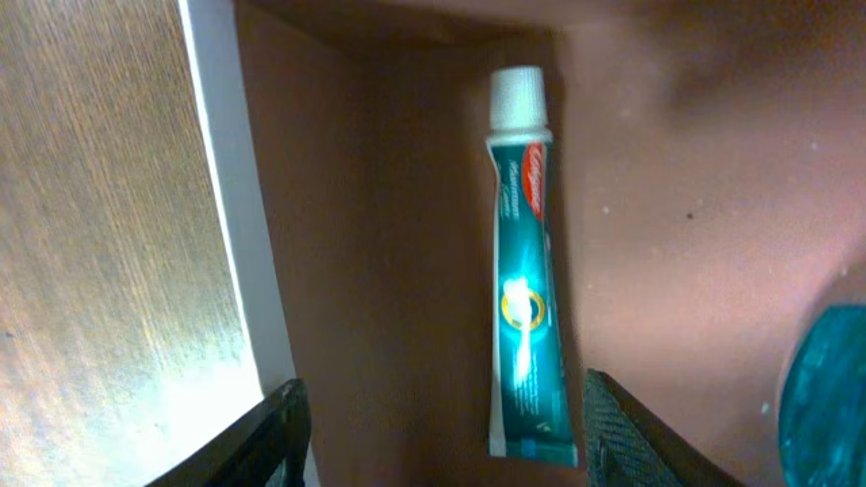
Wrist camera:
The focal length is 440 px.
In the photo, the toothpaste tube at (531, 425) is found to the right of the gripper.
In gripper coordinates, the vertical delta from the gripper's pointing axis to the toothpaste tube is six centimetres down.
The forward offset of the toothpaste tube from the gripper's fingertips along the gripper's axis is five centimetres.
